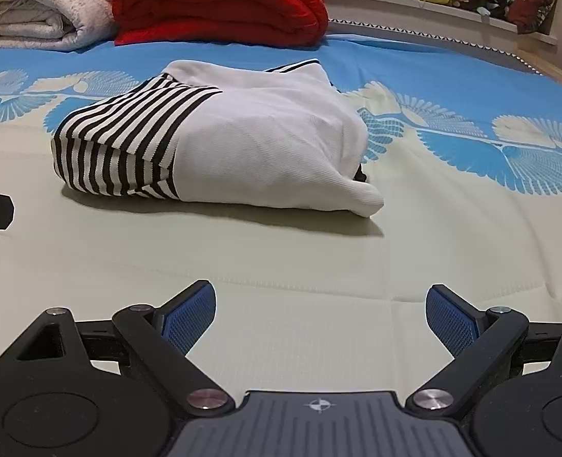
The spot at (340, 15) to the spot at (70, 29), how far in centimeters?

96.0 centimetres.

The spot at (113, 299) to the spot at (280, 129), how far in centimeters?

20.3 centimetres.

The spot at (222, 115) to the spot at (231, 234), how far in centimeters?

11.1 centimetres.

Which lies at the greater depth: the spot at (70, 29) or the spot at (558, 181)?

The spot at (70, 29).

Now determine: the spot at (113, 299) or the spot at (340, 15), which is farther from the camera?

The spot at (340, 15).

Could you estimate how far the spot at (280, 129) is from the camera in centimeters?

33.3 centimetres.

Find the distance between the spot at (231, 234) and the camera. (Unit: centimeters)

33.7 centimetres.

